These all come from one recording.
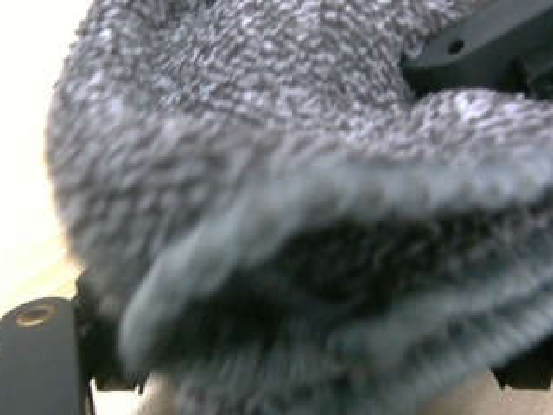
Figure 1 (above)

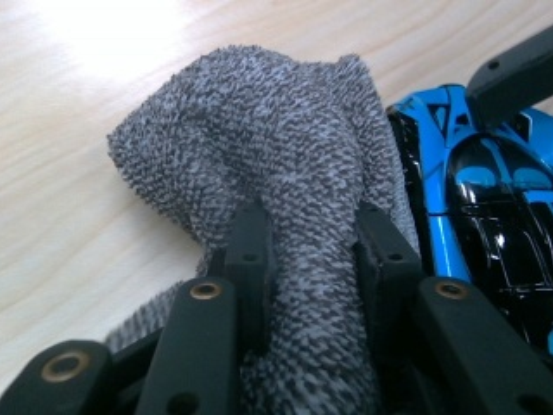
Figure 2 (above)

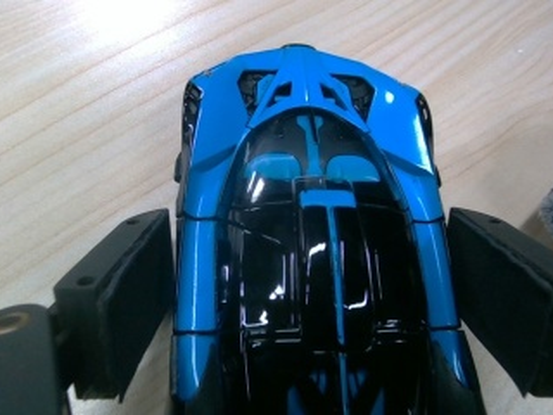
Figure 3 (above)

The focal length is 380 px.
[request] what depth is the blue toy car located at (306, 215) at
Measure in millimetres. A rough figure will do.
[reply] 73
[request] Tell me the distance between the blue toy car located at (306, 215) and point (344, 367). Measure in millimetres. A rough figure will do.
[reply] 28
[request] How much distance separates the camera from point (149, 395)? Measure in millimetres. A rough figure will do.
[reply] 92
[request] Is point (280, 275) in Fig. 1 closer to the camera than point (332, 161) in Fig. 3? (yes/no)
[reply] Yes.
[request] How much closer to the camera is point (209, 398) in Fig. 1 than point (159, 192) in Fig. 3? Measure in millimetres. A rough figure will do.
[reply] 53
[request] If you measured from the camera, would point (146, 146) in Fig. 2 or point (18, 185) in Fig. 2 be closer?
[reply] point (146, 146) in Fig. 2
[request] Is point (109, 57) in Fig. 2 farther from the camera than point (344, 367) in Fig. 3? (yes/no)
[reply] Yes.
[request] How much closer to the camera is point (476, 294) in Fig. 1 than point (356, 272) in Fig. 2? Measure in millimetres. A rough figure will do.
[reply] 23
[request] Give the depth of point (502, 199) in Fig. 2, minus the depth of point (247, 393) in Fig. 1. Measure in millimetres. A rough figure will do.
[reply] 49
